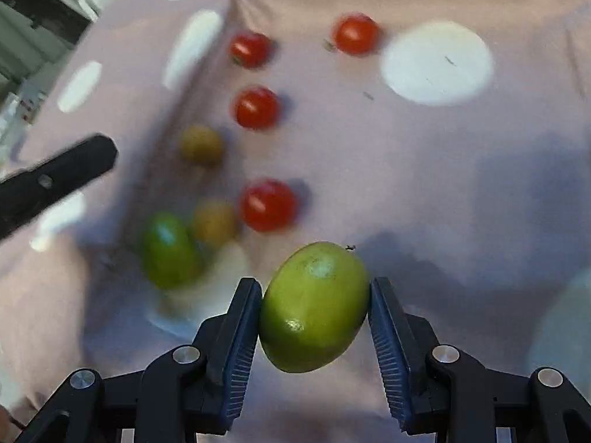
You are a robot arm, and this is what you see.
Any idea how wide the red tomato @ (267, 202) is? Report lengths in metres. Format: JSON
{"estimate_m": 0.028}
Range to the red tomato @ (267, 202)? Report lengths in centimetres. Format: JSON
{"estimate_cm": 16.6}
